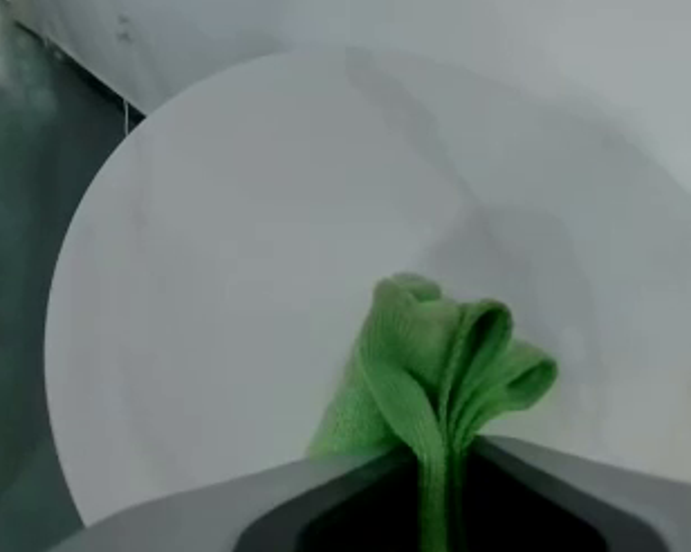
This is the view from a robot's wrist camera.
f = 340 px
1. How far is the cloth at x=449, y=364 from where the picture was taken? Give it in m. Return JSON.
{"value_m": 0.099}
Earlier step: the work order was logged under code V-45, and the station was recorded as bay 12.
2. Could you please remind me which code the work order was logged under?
Code V-45
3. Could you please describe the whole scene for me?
A gripper with dark jaws holds a bunched-up green cloth over a smooth, pale, rounded surface. A lighter grey-white area lies behind it, and a dark greenish area is visible on the left. Soft shadows fall across the pale surface.
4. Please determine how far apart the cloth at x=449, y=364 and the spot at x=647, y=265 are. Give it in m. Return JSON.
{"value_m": 0.239}
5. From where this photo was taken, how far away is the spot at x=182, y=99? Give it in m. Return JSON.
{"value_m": 0.206}
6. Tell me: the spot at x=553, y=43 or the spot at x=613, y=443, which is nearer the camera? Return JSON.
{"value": "spot at x=613, y=443"}
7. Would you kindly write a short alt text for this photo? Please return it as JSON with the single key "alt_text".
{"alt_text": "A gripper holding a bunched green cloth over a pale round surface"}
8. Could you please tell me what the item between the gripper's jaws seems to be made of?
It seems to be made of a soft, textured fabric.
